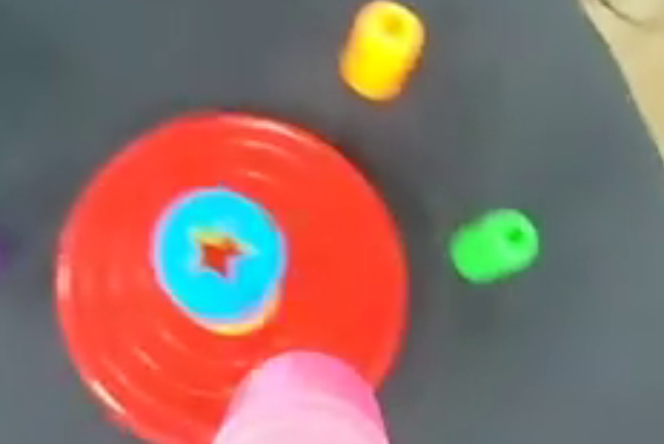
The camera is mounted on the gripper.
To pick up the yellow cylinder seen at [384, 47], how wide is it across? 3.6 cm or so.
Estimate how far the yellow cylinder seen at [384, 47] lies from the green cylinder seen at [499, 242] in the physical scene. I get 10.8 cm.
